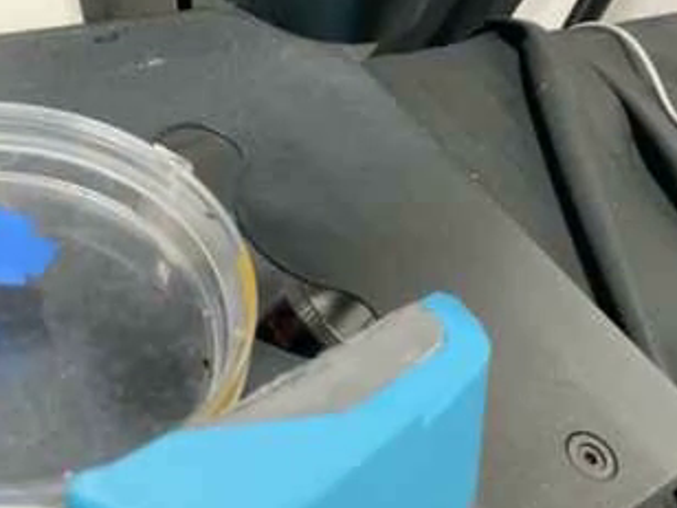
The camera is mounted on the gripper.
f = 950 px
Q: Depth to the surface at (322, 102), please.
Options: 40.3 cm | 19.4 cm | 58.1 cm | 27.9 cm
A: 27.9 cm
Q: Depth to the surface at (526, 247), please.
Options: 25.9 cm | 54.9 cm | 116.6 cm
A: 25.9 cm
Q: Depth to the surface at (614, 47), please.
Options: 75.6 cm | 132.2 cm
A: 75.6 cm
